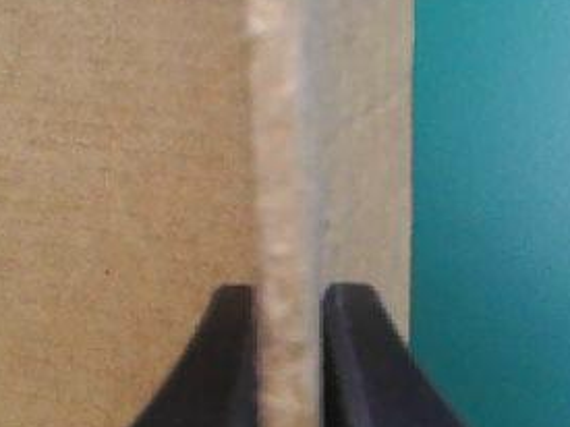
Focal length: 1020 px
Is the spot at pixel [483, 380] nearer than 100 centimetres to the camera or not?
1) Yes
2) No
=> 1
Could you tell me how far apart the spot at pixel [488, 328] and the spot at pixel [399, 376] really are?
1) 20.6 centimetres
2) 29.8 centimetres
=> 2
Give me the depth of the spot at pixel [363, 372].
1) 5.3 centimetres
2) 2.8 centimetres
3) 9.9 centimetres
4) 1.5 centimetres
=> 3
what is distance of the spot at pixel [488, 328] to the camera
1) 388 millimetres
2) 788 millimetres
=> 1
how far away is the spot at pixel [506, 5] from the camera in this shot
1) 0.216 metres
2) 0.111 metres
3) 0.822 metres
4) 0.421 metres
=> 4
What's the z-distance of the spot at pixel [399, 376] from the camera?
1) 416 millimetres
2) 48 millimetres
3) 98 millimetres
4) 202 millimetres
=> 3
